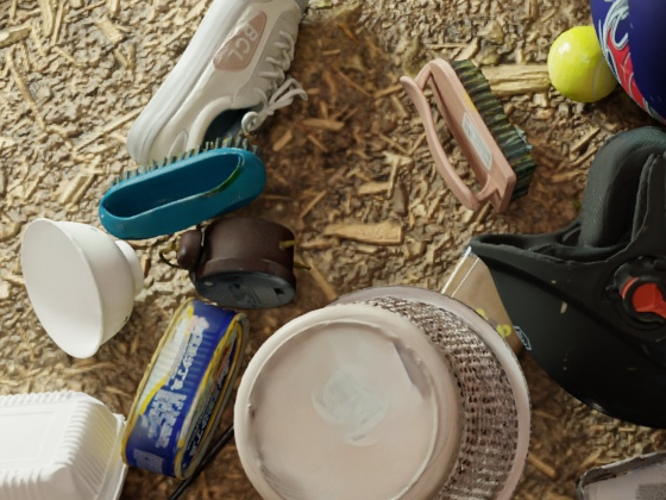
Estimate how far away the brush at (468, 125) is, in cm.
94.1
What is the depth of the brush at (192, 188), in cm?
88.3
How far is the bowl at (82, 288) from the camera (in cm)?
91.0
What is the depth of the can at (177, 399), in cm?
88.1
